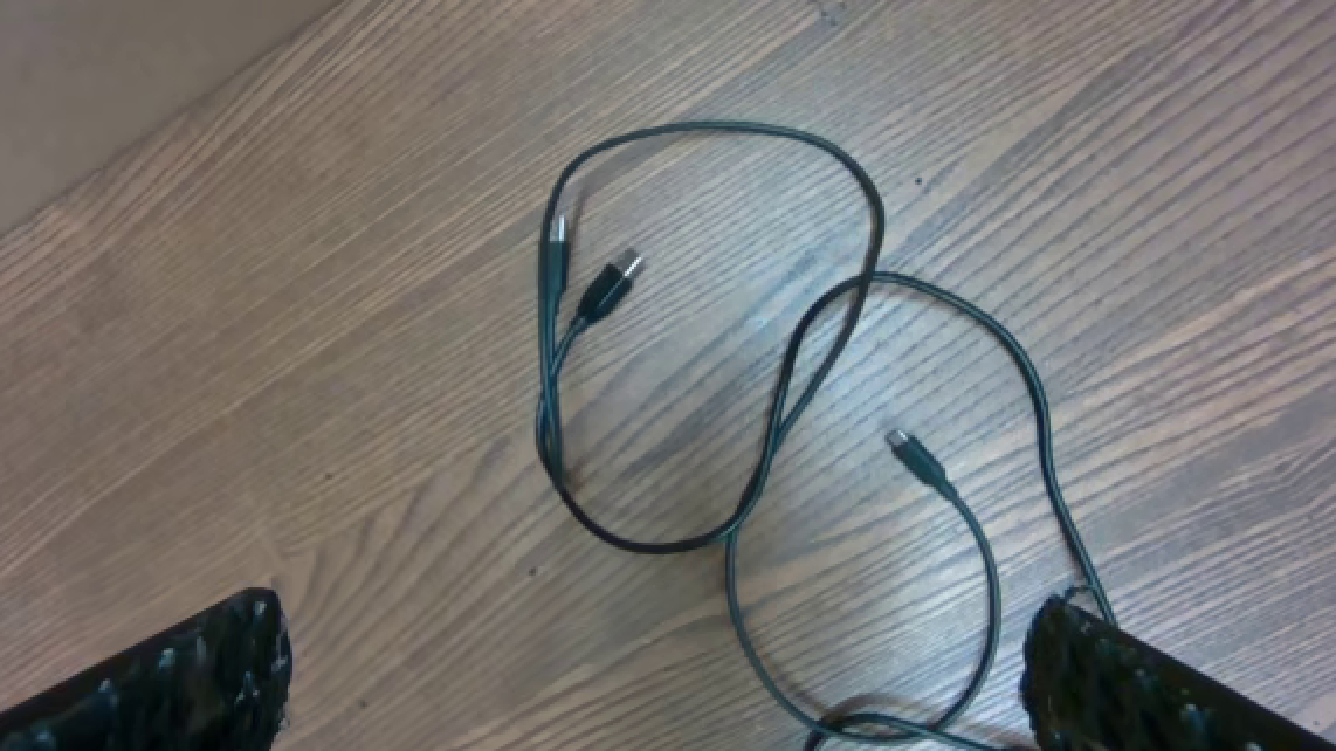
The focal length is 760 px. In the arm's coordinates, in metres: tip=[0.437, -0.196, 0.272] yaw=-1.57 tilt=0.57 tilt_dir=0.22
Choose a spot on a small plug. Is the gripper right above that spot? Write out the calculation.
Small plug: pixel (609, 286)
Spot straight below the gripper: (742, 490)
Offset right in the image: about -0.065 m
Offset up in the image: about 0.099 m
Image right, in the arm's axes = (cos(yaw), sin(yaw)) = (cos(-1.57), sin(-1.57)) = (0.001, -1.000)
Image up, in the arm's axes = (-sin(yaw), cos(yaw)) = (1.000, 0.001)
Move = offset right * image right + offset up * image up = -0.065 * (0.001, -1.000) + 0.099 * (1.000, 0.001) = (0.099, 0.065) m
New position = tip + move = (0.437, -0.196) + (0.099, 0.065) = (0.536, -0.131) m
Distance to move = sqrt(0.099^2 + 0.065^2) = 0.118 m
Lined up (within 0.02 m)? 0.118 >= 0.02, so no
